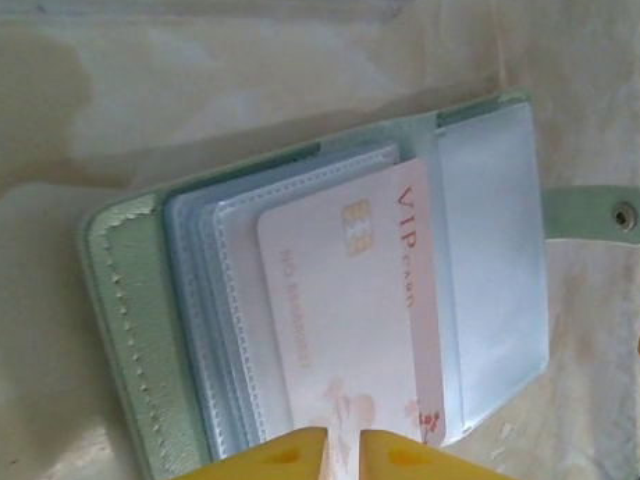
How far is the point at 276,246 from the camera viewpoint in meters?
0.109

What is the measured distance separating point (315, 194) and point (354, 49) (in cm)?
4.4

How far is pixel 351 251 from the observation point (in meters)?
0.125

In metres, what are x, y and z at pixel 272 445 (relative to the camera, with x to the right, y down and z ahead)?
(-0.007, 0.031, 0.082)

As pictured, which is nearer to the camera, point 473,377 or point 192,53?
point 192,53

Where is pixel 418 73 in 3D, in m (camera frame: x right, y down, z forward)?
(0.028, -0.047, 0.155)

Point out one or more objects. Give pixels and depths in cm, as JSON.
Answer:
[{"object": "pale pink VIP card", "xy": [349, 308], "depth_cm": 12.6}, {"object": "card holder", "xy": [127, 336], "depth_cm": 9.4}]

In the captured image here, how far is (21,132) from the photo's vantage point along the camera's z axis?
0.087m

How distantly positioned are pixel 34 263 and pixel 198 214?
0.027m

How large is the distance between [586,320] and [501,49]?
155 millimetres

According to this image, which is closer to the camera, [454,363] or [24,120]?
[24,120]

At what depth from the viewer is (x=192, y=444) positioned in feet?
0.340

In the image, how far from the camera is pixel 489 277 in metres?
0.168

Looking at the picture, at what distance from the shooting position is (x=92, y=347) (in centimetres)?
9.7

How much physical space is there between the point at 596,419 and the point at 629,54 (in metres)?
0.199

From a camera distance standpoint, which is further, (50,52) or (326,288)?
(326,288)

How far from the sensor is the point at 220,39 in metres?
0.110

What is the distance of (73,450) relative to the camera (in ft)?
0.317
